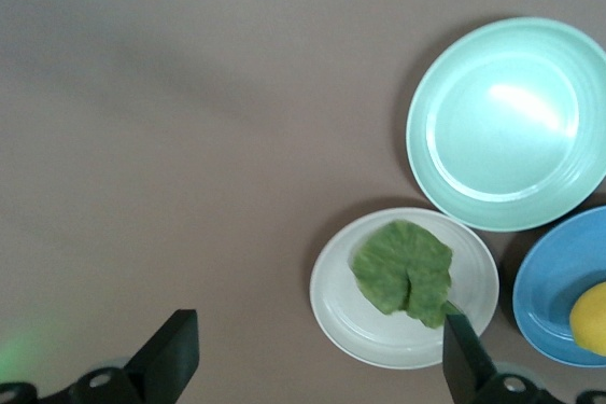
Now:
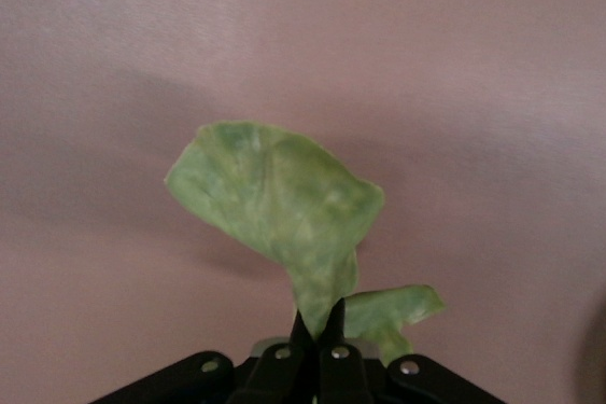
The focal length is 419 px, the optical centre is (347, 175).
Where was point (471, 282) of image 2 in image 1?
[329, 9]
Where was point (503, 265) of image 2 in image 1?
[352, 1]
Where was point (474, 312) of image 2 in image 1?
[329, 33]
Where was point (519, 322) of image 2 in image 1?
[360, 50]
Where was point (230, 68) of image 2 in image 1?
out of view
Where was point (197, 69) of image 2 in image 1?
out of view
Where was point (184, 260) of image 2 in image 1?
out of view
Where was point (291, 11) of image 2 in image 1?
out of view
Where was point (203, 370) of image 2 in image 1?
on the gripper
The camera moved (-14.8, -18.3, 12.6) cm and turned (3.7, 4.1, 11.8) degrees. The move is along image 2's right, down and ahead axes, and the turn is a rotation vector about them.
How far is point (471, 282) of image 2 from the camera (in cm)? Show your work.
In image 1: (329, 9)
Lens distortion: small
Corrected for the turn = (329, 9) rotated by (-3.7, -4.1, -11.8) degrees = (269, 48)
Disparity in y = 48 - 282 = -234 px
Pixels from centre = 48 - 175 = -127 px
Depth = (focal length * move down - pixels from centre * move ahead) / disparity = (419 * (-18.3) - (-127) * 12.6) / (-234) = (-7667.7 - (-1600.2)) / (-234) = -6067.5 / (-234) = 25.9 cm
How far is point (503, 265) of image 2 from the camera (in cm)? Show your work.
In image 1: (352, 1)
Lens distortion: small
Corrected for the turn = (352, 1) rotated by (-3.7, -4.1, -11.8) degrees = (290, 37)
Disparity in y = 37 - 265 = -228 px
Pixels from centre = 37 - 175 = -138 px
Depth = (focal length * move down - pixels from centre * move ahead) / disparity = (419 * (-18.3) - (-138) * 12.6) / (-228) = (-7667.7 - (-1738.8)) / (-228) = -5928.9 / (-228) = 26.0 cm
